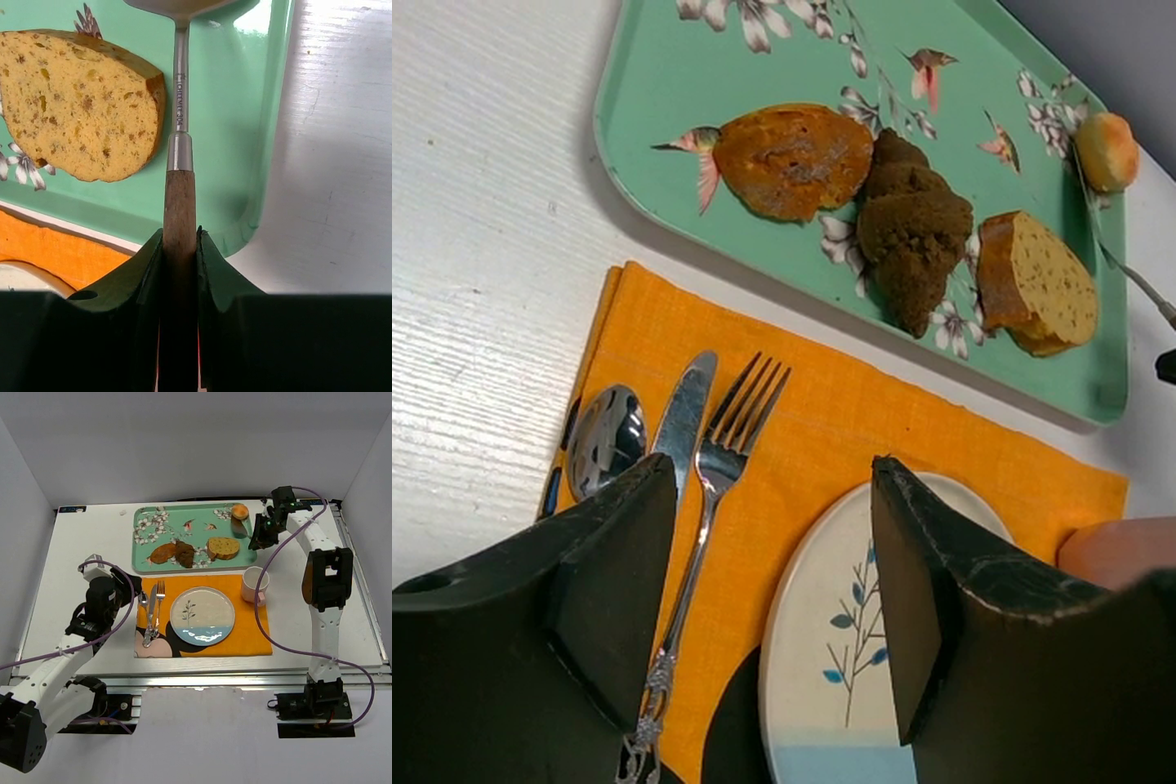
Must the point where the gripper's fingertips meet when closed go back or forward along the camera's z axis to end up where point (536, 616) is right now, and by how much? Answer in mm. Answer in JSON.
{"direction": "back", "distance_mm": 78}

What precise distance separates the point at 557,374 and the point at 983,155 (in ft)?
1.186

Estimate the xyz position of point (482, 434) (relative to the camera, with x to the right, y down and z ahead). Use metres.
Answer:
(-0.117, 0.016, 0.250)

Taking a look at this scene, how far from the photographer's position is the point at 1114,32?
568 millimetres

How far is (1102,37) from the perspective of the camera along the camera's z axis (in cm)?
57.6

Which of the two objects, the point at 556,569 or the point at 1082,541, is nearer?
the point at 556,569

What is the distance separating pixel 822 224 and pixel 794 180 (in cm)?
4.1

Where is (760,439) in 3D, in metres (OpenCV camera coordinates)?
(-0.012, 0.023, 0.318)

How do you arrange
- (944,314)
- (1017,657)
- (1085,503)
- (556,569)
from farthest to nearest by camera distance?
(1085,503), (944,314), (556,569), (1017,657)

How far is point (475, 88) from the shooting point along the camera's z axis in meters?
0.272

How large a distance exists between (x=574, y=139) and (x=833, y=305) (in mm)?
154

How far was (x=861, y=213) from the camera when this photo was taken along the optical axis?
36.5 cm

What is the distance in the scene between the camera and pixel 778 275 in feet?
1.094

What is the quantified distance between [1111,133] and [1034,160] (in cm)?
7.5

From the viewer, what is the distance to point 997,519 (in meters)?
0.397

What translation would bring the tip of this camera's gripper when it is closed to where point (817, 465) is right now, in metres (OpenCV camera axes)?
(0.020, 0.021, 0.184)

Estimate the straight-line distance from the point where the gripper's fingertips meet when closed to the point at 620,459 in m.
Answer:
0.126

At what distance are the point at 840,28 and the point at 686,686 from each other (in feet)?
1.285

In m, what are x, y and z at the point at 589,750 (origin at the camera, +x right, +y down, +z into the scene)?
(-0.027, 0.050, 0.089)

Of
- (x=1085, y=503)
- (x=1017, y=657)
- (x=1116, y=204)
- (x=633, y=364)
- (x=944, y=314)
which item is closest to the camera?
(x=1017, y=657)

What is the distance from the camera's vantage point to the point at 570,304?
0.279 m

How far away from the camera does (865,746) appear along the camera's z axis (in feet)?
1.033

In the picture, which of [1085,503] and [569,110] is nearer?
[569,110]

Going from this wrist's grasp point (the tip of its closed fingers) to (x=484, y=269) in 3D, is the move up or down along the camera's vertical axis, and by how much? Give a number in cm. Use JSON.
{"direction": "up", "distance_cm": 6.8}

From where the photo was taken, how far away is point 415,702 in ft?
0.181

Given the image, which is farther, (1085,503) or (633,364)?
(1085,503)

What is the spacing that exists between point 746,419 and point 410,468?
0.142 metres
